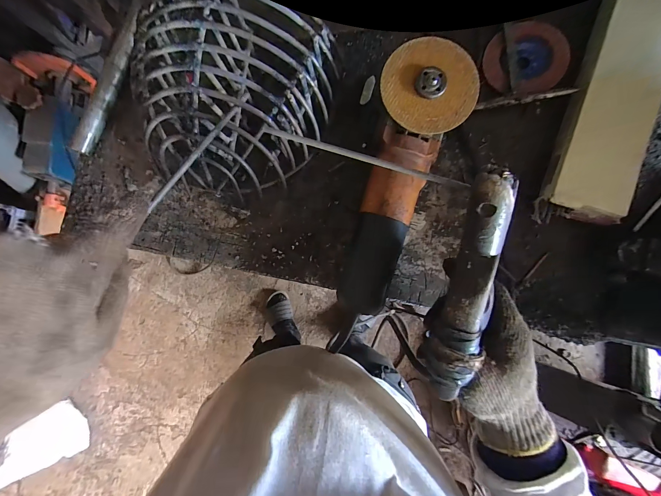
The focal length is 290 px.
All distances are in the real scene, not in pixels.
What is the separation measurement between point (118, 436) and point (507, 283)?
5.395ft

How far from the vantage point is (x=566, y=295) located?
34.5cm

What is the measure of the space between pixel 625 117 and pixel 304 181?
36.0cm

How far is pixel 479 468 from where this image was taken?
27.3 centimetres

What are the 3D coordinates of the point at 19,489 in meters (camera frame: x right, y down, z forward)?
(-1.351, 1.049, 1.267)

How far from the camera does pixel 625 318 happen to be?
341 mm

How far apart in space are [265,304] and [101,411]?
846 millimetres

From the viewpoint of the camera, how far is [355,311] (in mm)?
317

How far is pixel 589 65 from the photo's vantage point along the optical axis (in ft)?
1.094

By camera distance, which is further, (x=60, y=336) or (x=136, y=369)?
(x=136, y=369)

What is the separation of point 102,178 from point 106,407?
135.9 centimetres

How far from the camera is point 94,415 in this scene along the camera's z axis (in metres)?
1.259

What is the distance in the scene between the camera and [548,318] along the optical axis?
1.110 feet

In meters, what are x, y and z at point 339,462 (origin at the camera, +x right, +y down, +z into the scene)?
(0.007, 0.168, 0.229)

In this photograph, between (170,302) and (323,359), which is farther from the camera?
(170,302)

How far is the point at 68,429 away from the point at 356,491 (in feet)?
4.925

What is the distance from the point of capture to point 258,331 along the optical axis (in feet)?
4.104

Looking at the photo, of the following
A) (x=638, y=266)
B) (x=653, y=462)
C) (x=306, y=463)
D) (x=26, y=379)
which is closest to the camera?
(x=26, y=379)

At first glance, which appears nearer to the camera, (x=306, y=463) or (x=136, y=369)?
(x=306, y=463)

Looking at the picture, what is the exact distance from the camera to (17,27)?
105.7cm

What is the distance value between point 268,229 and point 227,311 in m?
1.012

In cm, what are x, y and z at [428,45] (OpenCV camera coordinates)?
(9.7, -20.0, 28.8)

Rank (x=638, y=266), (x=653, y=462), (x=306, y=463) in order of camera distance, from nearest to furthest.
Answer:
(x=306, y=463) < (x=638, y=266) < (x=653, y=462)
